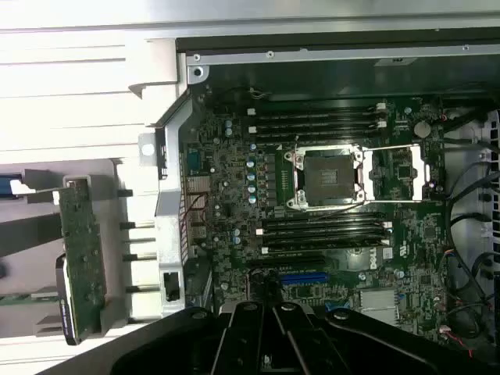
the CPU socket at column 332, row 180 grasp width: 6.9cm
the motherboard at column 315, row 205 depth estimate: 36.0cm
the CPU socket at column 332, row 180 span: 14.0cm
